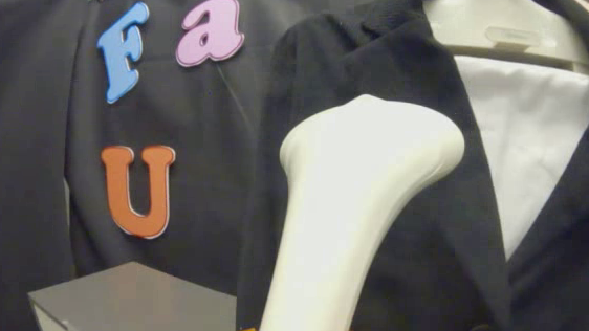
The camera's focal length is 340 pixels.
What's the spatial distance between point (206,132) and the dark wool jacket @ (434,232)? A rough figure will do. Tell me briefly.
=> Somewhere around 69 cm.
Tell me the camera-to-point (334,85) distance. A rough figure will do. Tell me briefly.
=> Point (334,85) sits about 25 cm away.
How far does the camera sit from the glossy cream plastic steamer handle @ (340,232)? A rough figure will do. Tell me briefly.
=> Close to 12 cm.
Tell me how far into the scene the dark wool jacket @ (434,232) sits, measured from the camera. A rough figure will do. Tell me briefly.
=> About 20 cm.
